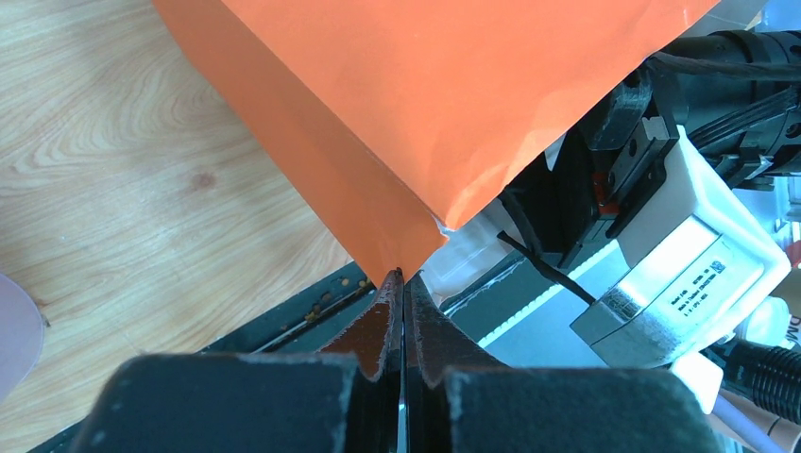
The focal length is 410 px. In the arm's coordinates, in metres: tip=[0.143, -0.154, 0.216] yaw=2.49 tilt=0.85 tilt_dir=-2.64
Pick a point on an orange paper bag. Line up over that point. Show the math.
Orange paper bag: pixel (401, 99)
Where the gripper would land: (297, 219)
Offset right in the image ≈ -0.015 m (as if seen from straight overhead; perspective puts the point's pixel right of the landing spot)
Offset up in the image ≈ 0.058 m
Image right, in the arm's axes = (cos(yaw), sin(yaw)) = (cos(2.49), sin(2.49)) = (-0.795, 0.606)
Image up, in the arm's axes = (-sin(yaw), cos(yaw)) = (-0.606, -0.795)
Move = offset right * image right + offset up * image up = -0.015 * (-0.795, 0.606) + 0.058 * (-0.606, -0.795) = (-0.023, -0.055) m
Goal = tip + move = (0.143, -0.154) + (-0.023, -0.055) = (0.120, -0.209) m
Distance to move = sqrt((-0.023)^2 + (-0.055)^2) = 0.060 m
Already lined up (within 0.02 m)? 0.060 >= 0.02, so no
